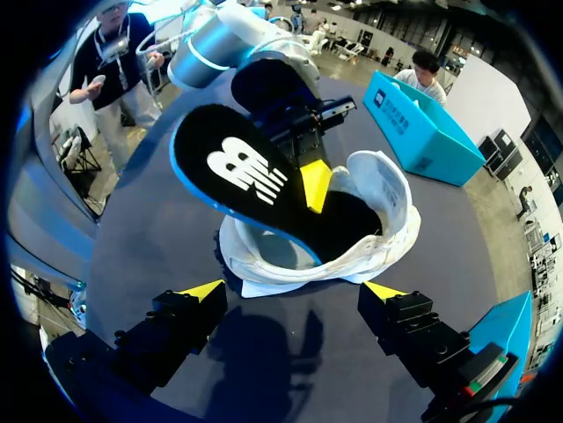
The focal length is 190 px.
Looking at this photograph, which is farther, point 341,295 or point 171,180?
point 171,180

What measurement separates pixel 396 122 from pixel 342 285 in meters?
0.431

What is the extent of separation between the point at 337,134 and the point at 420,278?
35.6 centimetres

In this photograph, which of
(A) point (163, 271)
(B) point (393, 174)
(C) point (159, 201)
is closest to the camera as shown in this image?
(B) point (393, 174)

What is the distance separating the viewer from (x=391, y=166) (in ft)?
0.399

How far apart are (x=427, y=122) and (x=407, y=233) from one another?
0.272 meters

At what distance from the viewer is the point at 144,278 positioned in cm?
18.6

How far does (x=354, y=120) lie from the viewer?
1.497ft

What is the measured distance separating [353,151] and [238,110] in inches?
11.65

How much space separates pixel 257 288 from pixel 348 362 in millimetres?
158

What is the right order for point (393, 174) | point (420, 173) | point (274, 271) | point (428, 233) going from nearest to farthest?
point (393, 174)
point (274, 271)
point (428, 233)
point (420, 173)

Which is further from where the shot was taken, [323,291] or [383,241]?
[323,291]

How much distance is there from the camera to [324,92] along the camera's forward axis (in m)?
0.534

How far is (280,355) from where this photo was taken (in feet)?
0.579

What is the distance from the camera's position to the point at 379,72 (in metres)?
0.434

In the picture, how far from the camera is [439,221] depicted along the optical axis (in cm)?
32.6

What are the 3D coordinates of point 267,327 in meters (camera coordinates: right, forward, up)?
(-0.031, 0.193, -0.133)

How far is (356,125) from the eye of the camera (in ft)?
1.449

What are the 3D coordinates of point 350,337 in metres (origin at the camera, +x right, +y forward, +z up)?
(0.074, 0.198, -0.157)

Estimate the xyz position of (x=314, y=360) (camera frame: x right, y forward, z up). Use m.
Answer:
(0.026, 0.177, -0.178)

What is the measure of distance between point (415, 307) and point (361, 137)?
17.49 inches

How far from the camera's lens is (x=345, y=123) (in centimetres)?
43.4

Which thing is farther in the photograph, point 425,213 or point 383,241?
point 425,213
